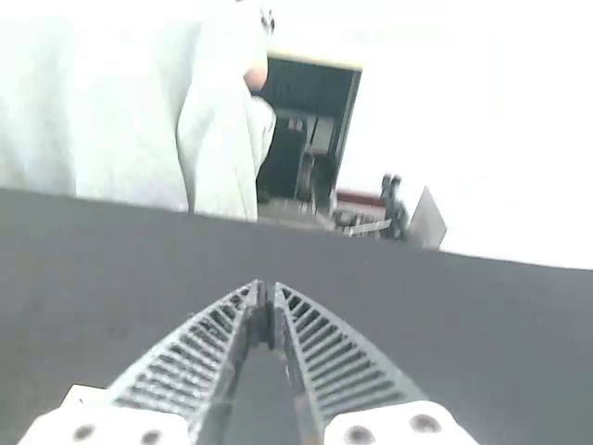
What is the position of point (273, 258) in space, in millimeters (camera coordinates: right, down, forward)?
(-20, 49, 483)

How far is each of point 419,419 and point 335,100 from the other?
1.736 m

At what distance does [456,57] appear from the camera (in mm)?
1703

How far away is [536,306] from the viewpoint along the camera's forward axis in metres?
0.478

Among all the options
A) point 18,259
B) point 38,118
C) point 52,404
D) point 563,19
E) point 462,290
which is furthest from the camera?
point 563,19

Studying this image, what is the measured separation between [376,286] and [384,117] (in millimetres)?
1545

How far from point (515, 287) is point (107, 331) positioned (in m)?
0.446

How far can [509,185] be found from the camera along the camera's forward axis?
1.871m

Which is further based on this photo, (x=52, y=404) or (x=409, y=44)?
(x=409, y=44)

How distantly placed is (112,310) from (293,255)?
0.652 ft

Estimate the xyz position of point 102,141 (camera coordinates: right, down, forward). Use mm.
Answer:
(-270, -107, 604)

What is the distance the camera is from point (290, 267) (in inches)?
18.73

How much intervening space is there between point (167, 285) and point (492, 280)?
373 mm

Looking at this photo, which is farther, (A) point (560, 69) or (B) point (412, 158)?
(B) point (412, 158)

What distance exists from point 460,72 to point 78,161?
157.2 centimetres

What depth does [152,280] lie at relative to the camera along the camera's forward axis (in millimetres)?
438

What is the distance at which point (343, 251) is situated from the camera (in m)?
0.507

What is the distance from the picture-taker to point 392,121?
189.0cm

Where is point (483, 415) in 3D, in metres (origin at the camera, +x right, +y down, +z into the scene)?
(0.166, 0.173, 0.365)

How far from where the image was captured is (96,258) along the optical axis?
1.483ft

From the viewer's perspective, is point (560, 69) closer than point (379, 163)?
Yes

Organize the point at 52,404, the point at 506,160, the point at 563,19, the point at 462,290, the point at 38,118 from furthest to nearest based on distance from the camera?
the point at 506,160 → the point at 563,19 → the point at 38,118 → the point at 462,290 → the point at 52,404

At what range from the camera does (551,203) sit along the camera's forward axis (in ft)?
6.064
